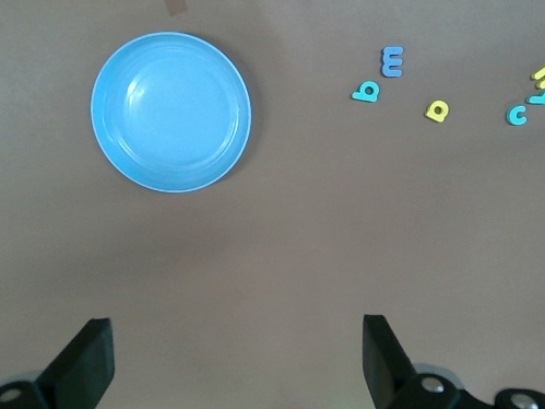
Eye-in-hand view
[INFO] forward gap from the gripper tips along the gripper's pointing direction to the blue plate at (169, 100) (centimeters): 38.2
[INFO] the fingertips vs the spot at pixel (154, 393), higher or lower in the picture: higher
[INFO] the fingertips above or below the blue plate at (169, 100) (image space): below
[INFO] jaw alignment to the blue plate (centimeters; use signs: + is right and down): -11.3, -11.0
